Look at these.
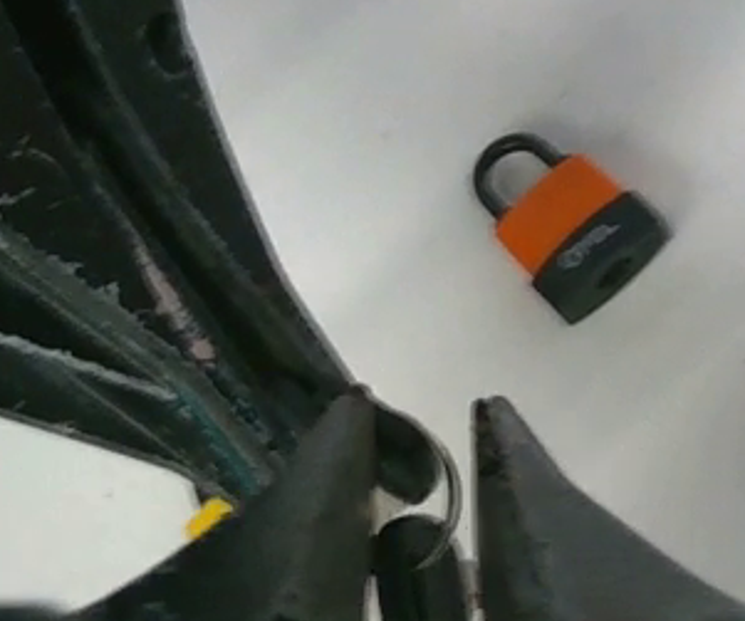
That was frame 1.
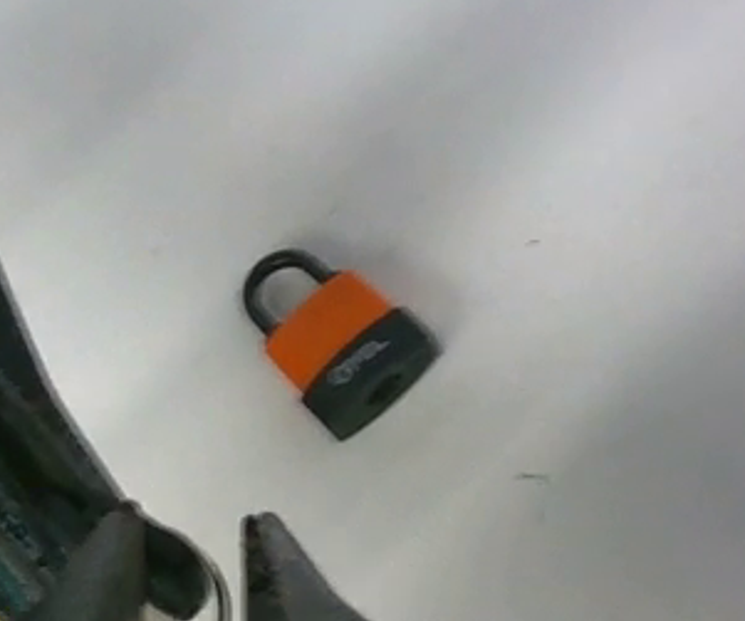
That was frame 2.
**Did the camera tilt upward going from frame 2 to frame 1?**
No

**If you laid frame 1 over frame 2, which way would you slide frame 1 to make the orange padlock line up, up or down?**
Down

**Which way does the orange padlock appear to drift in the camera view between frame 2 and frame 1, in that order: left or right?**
Right

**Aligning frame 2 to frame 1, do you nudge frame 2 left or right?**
Right

